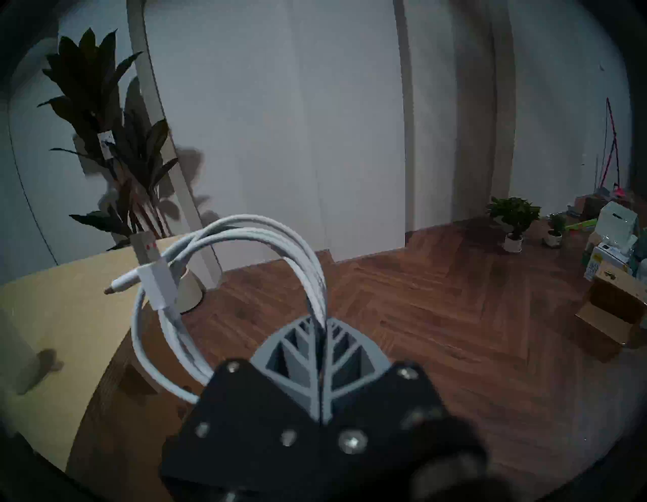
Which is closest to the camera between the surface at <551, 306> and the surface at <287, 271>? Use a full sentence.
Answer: When the surface at <551, 306> and the surface at <287, 271> are compared by distance to the camera, the closer is the surface at <551, 306>.
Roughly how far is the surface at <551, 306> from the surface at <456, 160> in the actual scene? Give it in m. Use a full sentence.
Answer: The surface at <551, 306> and the surface at <456, 160> are 1.10 m apart.
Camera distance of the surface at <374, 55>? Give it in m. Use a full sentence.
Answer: From where the picture was taken, the surface at <374, 55> is about 1.10 m away.
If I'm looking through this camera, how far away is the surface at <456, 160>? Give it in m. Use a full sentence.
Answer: Seen from the camera, the surface at <456, 160> lies at a depth of 1.62 m.
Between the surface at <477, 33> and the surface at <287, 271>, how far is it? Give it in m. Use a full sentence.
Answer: The distance of the surface at <287, 271> from the surface at <477, 33> is about 1.99 m.
